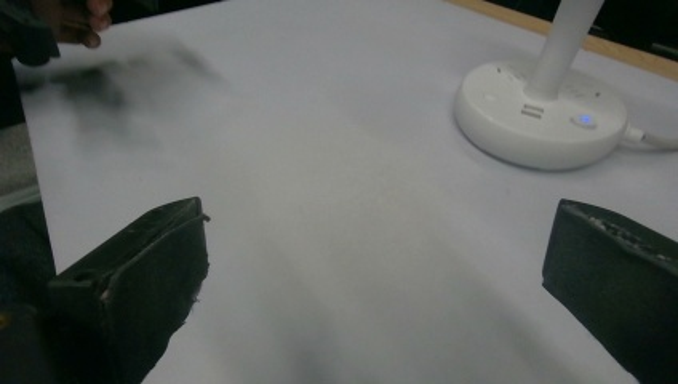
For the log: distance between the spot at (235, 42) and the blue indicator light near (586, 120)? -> 35.5 centimeters
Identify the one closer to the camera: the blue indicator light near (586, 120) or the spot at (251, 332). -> the spot at (251, 332)
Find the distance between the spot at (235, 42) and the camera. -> 40.1 centimeters
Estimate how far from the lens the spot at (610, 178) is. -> 24.1 centimeters
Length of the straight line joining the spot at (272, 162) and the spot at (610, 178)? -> 23.9 centimeters
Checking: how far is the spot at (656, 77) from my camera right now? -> 33.3 centimeters
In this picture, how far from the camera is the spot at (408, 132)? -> 28.0 centimeters
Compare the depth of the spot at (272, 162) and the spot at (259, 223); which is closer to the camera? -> the spot at (259, 223)
